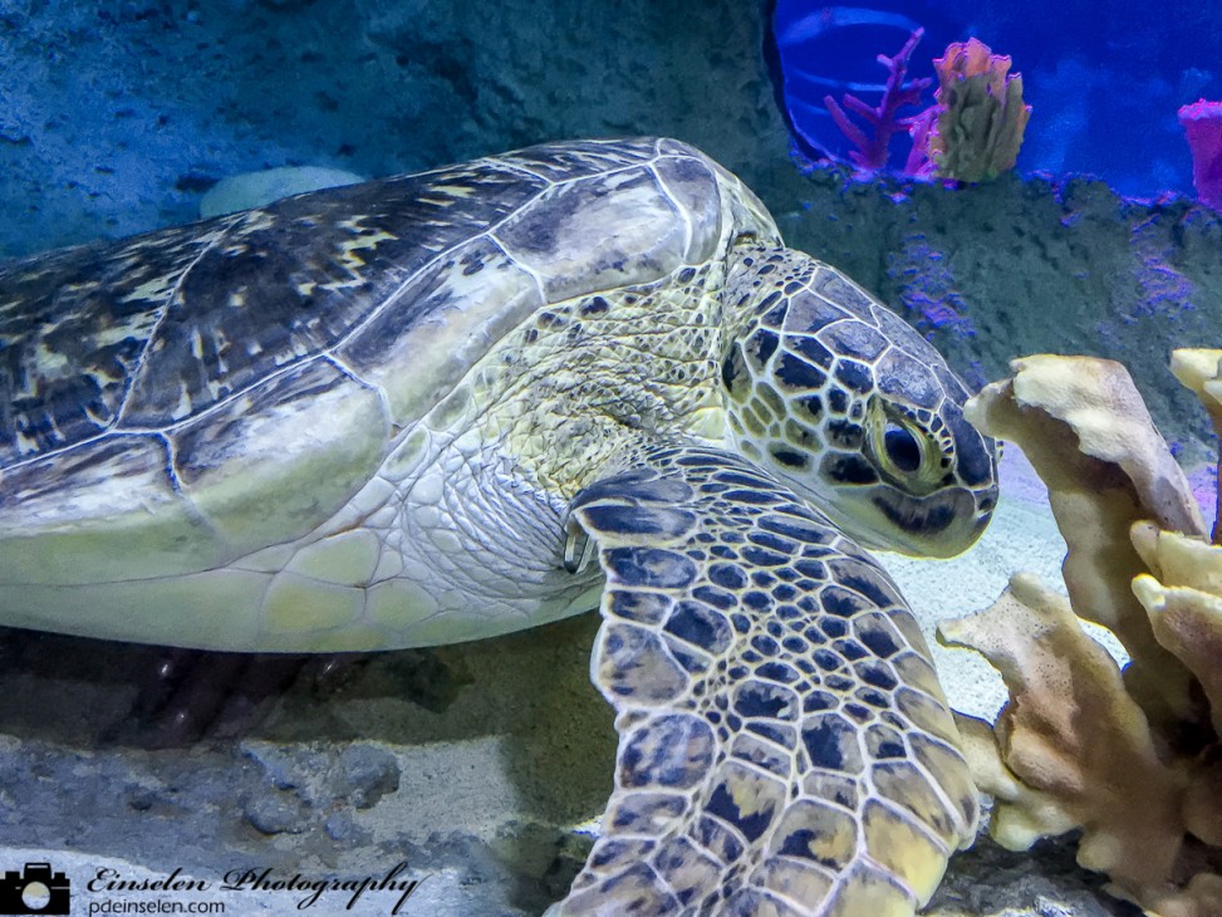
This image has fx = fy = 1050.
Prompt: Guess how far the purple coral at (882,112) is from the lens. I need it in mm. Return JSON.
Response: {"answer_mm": 1358}

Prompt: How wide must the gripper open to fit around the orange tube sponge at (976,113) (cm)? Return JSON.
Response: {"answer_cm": 11.6}

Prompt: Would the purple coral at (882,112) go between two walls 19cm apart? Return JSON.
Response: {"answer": true}

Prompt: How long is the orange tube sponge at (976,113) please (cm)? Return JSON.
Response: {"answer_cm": 16.6}

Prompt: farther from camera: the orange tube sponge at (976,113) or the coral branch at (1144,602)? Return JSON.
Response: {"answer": "orange tube sponge"}

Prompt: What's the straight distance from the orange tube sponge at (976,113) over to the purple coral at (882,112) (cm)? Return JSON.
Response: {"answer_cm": 14.5}

